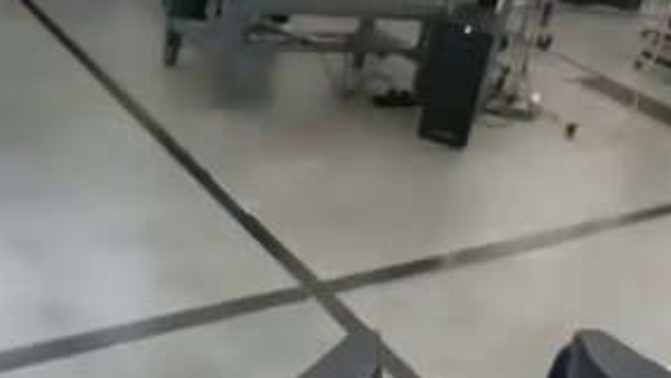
The distance from the camera to point x=315, y=116 comes out to 3.78 metres.
The nearer to the camera, of point x=140, y=199 and point x=443, y=48, is point x=140, y=199.
In camera coordinates, point x=258, y=350 has a depth of 2.07 metres.
The range from the camera to point x=282, y=95 is 3.96 metres.
From where the picture was taken, point x=466, y=24 is about 3.63 metres away.
As the crow flies, point x=140, y=199 to point x=282, y=95 is 1.39 metres.
The depth of point x=376, y=227 is 2.86 metres.
